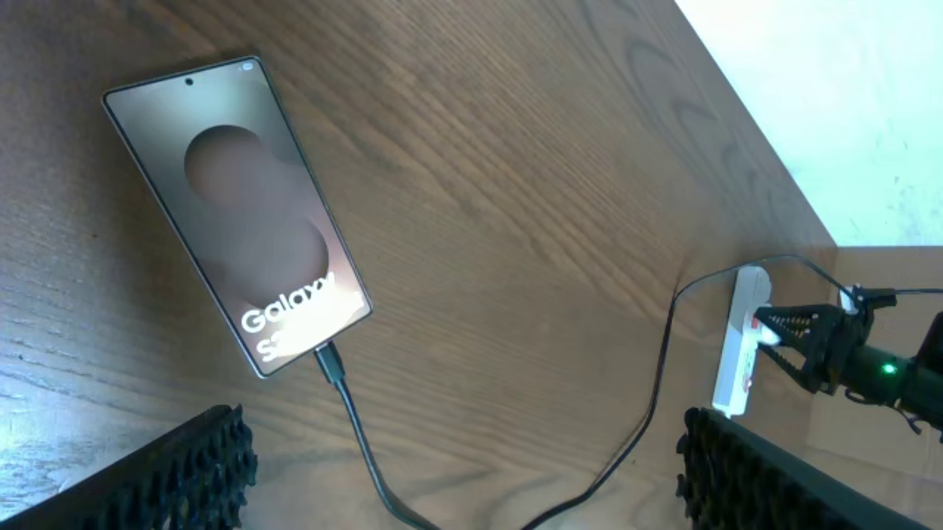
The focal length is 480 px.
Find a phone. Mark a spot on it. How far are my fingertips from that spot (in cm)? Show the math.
Where the fingertips would meet: at (471, 435), depth ≈ 9.5 cm
Phone: at (198, 118), depth ≈ 23.9 cm
Forward = object depth − fingertip depth = 23.9 − 9.5 = 14.4 cm
Right of the fingertips ≈ -13.9 cm
Down from the fingertips ≈ -10.8 cm
Total distance = √(forward² + right² + down²) = √(14.4² + (-13.9)² + (-10.8)²) = 22.7 cm
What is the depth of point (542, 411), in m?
0.43
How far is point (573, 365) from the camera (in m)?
0.46
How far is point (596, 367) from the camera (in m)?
0.48
